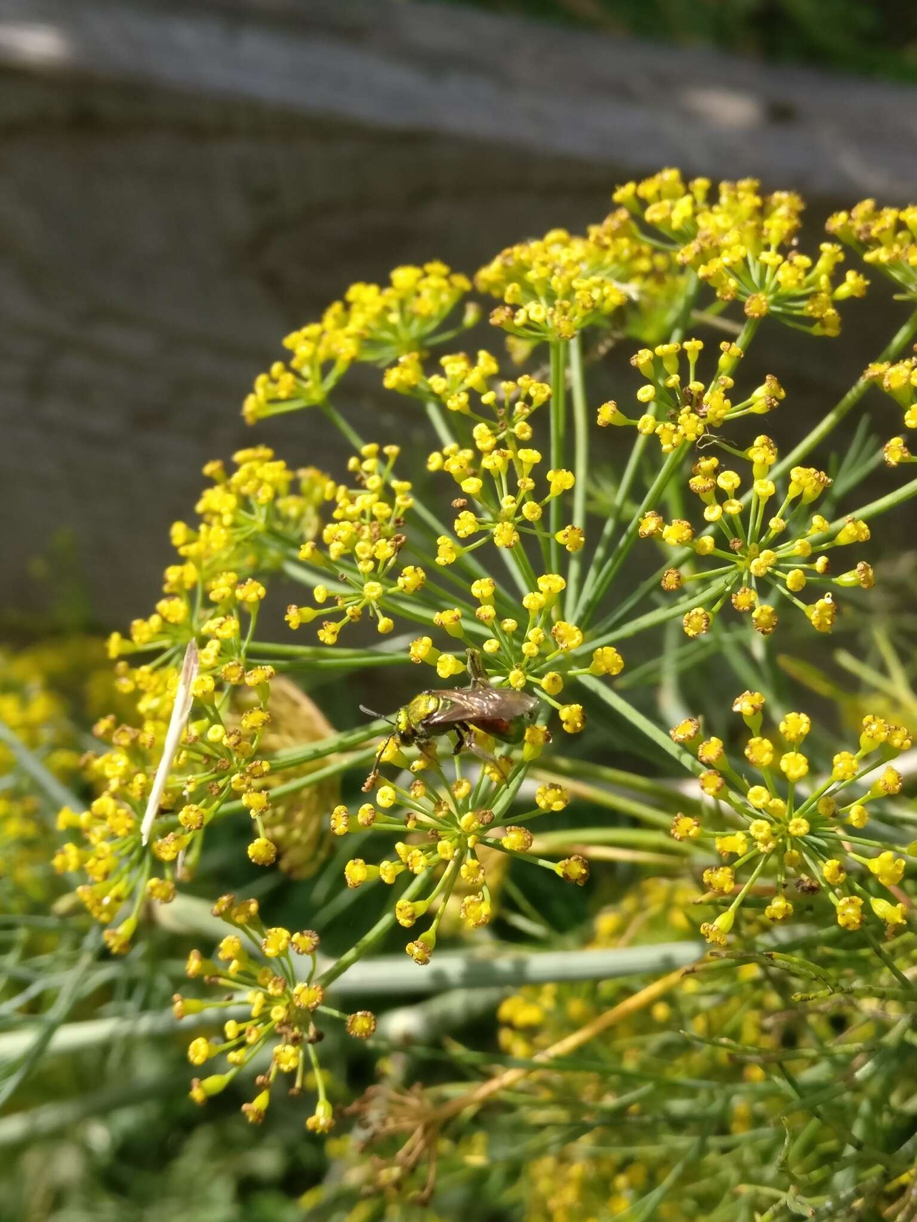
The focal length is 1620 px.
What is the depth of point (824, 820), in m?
0.090
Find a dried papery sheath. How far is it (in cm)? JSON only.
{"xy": [172, 736], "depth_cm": 9.8}
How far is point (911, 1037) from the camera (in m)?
0.107
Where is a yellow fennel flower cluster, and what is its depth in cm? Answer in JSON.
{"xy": [180, 804], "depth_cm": 10.2}
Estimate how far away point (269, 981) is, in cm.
9.7
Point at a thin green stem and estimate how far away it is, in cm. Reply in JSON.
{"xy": [578, 465], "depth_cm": 10.8}
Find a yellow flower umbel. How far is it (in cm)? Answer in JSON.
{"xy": [449, 833], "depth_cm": 9.2}
